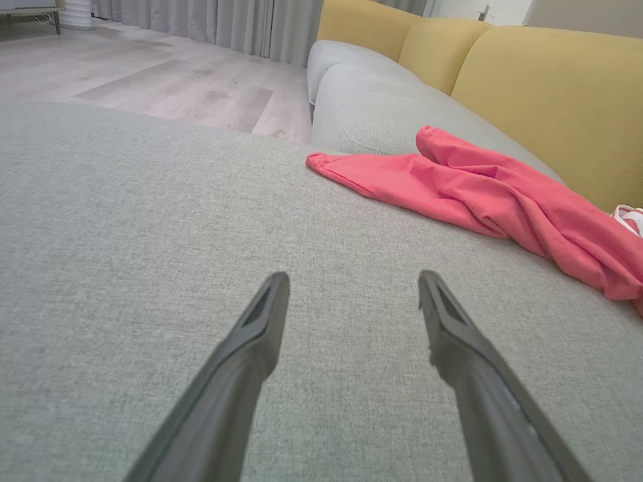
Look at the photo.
The point at (368, 227) and the garment seen at (495, 198) sit about 0.122 m from each other.
The point at (635, 434) and the point at (522, 456) sit about 0.189 m from each other.
The point at (118, 460) and the point at (107, 365) sit about 0.040 m from each other.
The point at (31, 50) and the point at (477, 120) sit about 2.303 m from each other.
Of the point at (477, 120) and the garment seen at (495, 198), the shallower in depth is the garment seen at (495, 198).
Between the point at (522, 456) and the point at (31, 50), the nearer to the camera turns out to be the point at (522, 456).
Judging by eye, the point at (118, 460) is 0.118 m from the camera.
